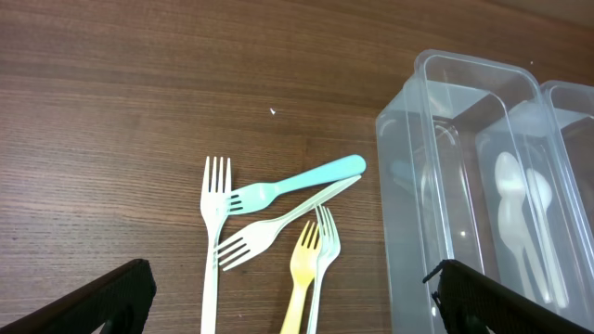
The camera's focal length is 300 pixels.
> Suppose wrapping paper unrolled sideways across the frame reached the white spoon at <514, 232> first and the thin white utensil at <251, 241> second. Which edge, left or right, did it start at?
right
> Would moving the gripper rightward in the image take it from the white fork at <213, 203> toward the yellow fork at <306, 251>?
yes
> Would it be false to say the thin white utensil at <251, 241> is to the right of the white spoon at <514, 232> from the camera's view?
yes
